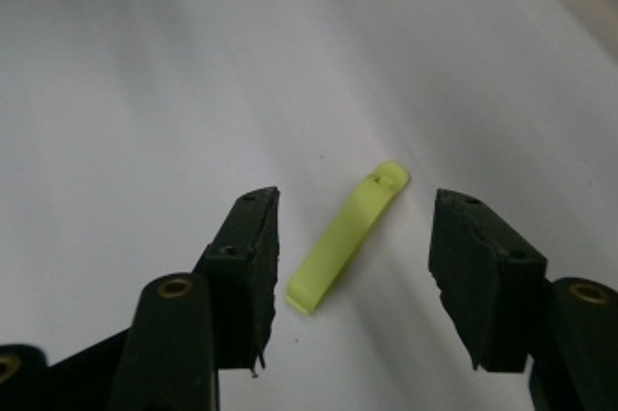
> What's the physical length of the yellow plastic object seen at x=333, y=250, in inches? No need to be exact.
3in
